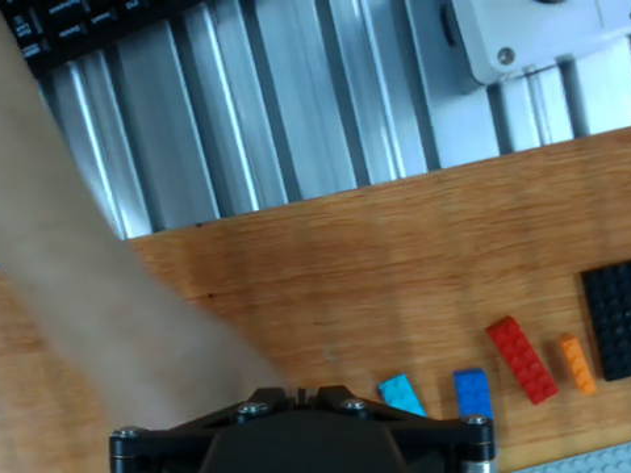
The red brick at (522, 358) appears at a camera distance of 0.327 metres.
The black brick at (621, 319) appears at a camera distance of 0.330 metres.
The light blue brick at (404, 393) appears at a camera distance of 0.335 metres.
